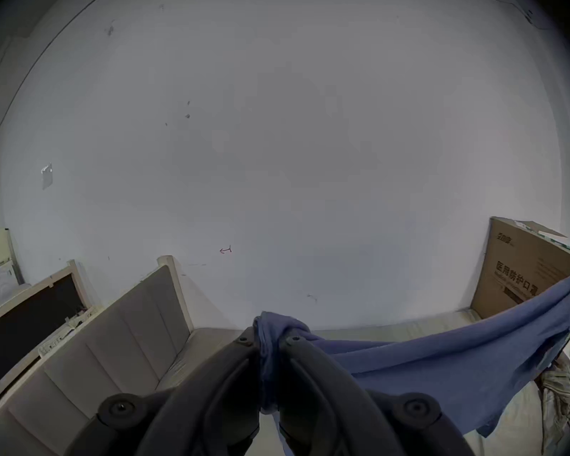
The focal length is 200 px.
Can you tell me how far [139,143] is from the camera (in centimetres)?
65.5

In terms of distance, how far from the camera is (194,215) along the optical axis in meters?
0.723

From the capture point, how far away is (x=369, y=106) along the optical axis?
0.603 metres

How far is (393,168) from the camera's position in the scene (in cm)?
65.1

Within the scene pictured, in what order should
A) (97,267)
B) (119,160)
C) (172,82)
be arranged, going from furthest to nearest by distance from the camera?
(97,267) > (119,160) > (172,82)

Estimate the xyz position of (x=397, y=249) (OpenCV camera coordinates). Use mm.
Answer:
(443, 76, 721)

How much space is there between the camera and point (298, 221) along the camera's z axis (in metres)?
0.716

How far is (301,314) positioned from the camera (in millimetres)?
806

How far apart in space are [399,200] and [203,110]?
0.786 m

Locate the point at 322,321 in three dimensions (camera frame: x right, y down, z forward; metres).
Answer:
(0.169, 0.403, 0.809)

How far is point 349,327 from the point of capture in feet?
2.637

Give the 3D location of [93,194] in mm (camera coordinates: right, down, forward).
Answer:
(-963, -197, 708)

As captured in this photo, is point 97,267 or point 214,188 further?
point 97,267

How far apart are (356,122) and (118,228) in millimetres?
1103

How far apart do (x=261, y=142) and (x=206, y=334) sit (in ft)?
2.767

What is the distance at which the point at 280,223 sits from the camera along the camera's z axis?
719 mm

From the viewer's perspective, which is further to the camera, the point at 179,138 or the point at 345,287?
the point at 345,287

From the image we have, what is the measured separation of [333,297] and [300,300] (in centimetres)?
13.7

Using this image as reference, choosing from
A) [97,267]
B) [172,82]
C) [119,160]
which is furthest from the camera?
[97,267]

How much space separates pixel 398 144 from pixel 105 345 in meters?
1.133

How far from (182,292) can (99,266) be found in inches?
23.02

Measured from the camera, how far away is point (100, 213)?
73.0 cm

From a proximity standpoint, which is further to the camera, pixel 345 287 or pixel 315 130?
pixel 345 287
